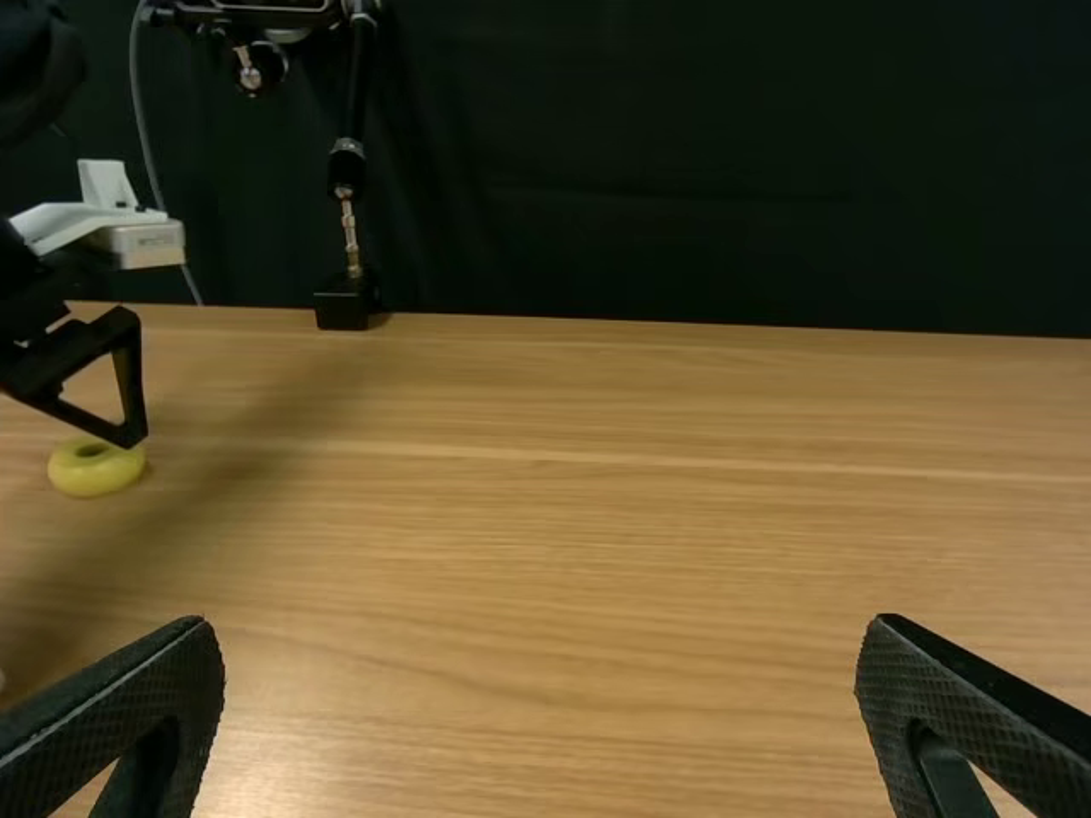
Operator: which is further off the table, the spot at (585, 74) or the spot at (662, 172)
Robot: the spot at (585, 74)
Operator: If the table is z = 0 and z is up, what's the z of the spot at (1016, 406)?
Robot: 0mm
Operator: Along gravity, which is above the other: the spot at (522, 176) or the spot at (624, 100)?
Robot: the spot at (624, 100)
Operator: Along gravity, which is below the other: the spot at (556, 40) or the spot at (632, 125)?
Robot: the spot at (632, 125)
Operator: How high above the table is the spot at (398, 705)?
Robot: 0mm
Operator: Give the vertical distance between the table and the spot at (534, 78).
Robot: 199mm
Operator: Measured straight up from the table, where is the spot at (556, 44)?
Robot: 227mm
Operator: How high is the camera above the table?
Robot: 235mm
